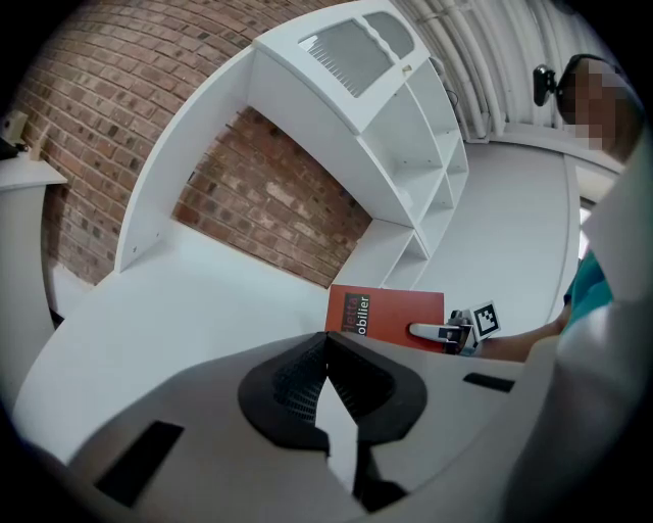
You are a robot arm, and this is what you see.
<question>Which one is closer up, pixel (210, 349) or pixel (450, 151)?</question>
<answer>pixel (210, 349)</answer>
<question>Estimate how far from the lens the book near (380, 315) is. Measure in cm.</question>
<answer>29.7 cm</answer>
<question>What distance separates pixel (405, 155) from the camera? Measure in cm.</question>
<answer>59.1 cm</answer>
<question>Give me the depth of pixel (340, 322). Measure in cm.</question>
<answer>30.9 cm</answer>
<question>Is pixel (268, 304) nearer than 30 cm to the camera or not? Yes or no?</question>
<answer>no</answer>
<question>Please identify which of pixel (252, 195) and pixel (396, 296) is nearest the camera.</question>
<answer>pixel (396, 296)</answer>
